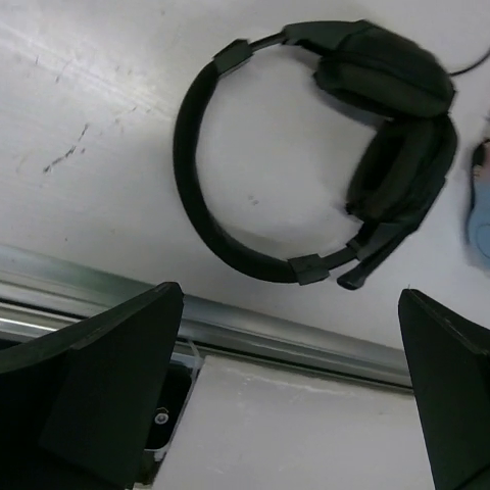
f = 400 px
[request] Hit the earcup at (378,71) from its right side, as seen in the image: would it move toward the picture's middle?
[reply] yes
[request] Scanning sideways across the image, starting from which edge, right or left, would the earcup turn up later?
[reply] left
